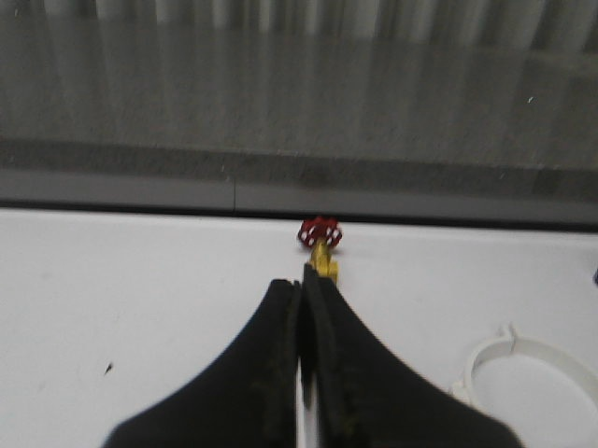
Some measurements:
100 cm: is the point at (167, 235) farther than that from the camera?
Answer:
no
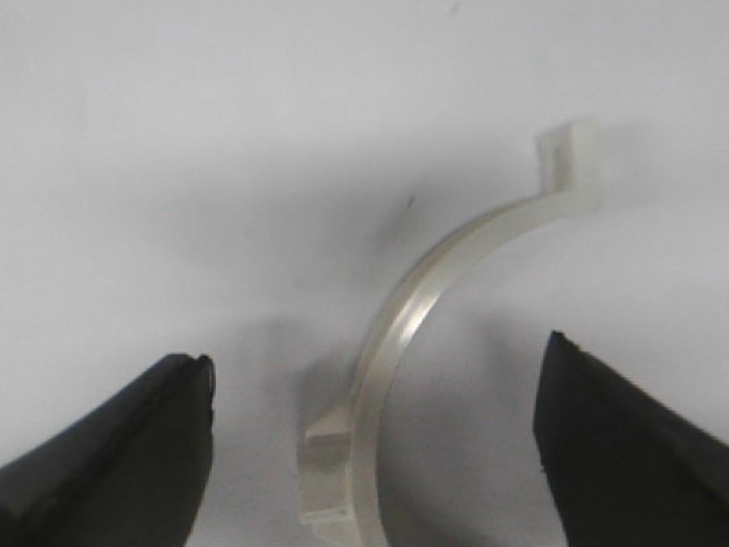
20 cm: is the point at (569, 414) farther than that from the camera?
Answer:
no
